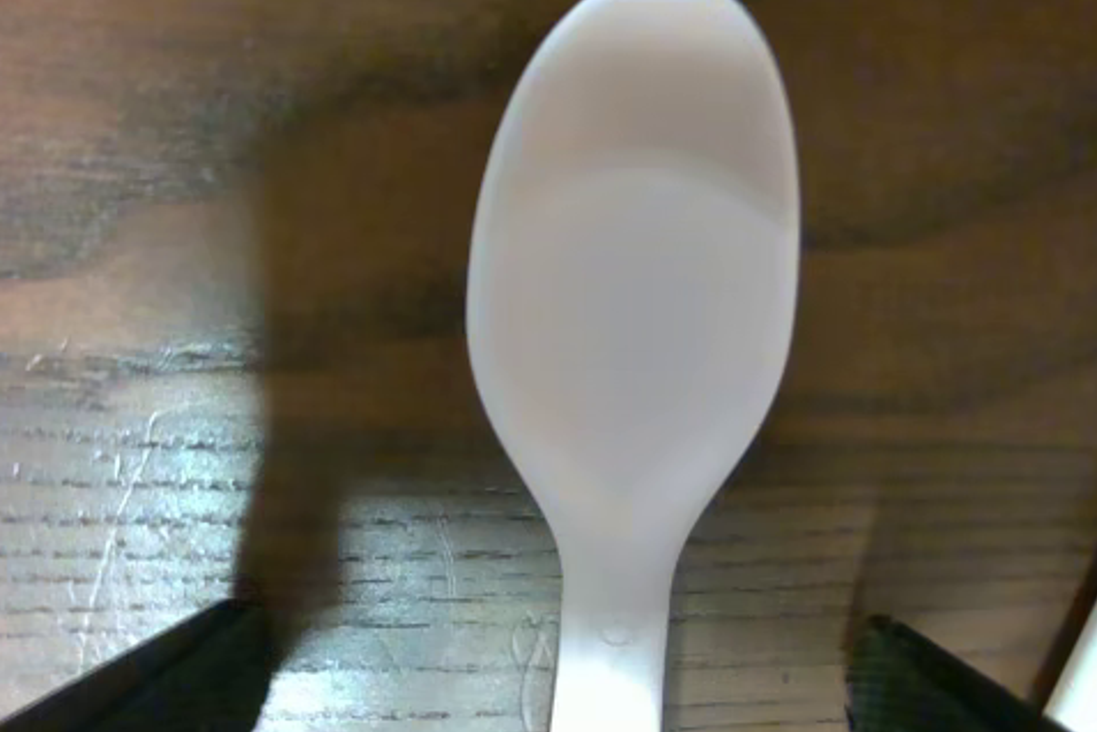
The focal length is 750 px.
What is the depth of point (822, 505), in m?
0.091
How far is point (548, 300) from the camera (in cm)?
7.6
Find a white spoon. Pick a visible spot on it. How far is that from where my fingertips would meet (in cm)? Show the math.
Where the fingertips would meet: pixel (550, 669), depth ≈ 9.5 cm
White spoon: pixel (633, 279), depth ≈ 7.5 cm
Forward = object depth - fingertip depth = 7.5 - 9.5 = -2.0 cm
Right of the fingertips ≈ 0.8 cm
Down from the fingertips ≈ -4.6 cm
Distance = sqrt(forward^2 + right^2 + down^2) = sqrt((-2.0)^2 + 0.8^2 + (-4.6)^2) = 5.1 cm
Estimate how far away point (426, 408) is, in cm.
8.7
